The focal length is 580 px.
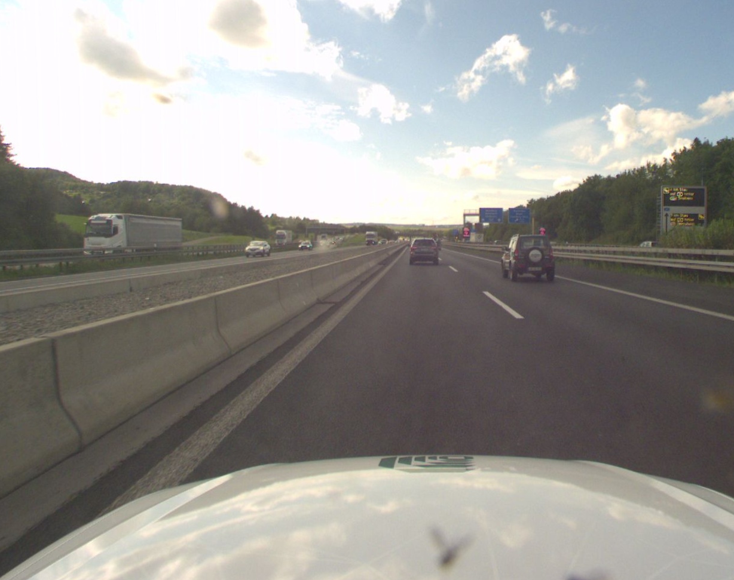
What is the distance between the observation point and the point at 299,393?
20.4 ft

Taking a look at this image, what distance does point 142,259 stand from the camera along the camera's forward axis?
47044 millimetres

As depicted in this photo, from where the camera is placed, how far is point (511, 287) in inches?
748

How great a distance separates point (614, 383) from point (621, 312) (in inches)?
249

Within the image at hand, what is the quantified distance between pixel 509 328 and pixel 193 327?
17.1 feet

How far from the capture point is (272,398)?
6.07 meters

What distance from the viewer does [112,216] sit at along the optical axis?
54.5 metres

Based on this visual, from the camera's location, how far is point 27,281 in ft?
93.5

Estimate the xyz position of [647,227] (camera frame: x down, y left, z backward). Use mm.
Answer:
(-8367, -38291, -75060)

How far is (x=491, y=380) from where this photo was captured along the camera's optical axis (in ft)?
20.8

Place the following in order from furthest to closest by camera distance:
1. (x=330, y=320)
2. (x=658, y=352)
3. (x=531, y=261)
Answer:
(x=531, y=261)
(x=330, y=320)
(x=658, y=352)

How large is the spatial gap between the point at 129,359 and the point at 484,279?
18.7 meters

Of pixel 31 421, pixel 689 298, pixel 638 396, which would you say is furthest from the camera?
pixel 689 298

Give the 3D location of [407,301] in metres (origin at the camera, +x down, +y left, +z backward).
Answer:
(0.26, -1.10, -14.59)

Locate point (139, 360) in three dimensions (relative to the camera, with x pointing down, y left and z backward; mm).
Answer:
(664, 2212, -6077)

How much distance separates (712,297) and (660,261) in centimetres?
969

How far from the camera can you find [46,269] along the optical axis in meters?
34.3

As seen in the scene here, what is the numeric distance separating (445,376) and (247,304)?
4126mm

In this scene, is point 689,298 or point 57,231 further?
point 57,231

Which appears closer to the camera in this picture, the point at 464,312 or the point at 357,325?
the point at 357,325

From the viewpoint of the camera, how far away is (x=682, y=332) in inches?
357

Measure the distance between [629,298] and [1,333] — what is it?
13.0 metres

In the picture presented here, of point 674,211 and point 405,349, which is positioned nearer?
point 405,349
